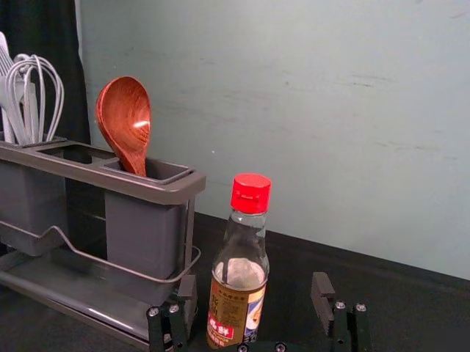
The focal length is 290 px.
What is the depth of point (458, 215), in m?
0.686
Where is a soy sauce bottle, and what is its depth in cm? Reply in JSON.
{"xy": [239, 281], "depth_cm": 22.7}
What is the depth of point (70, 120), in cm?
87.9
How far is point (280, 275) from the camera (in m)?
0.395
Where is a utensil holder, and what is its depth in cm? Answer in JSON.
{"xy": [96, 175], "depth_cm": 22.3}
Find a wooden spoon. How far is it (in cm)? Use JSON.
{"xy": [125, 113], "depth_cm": 26.0}
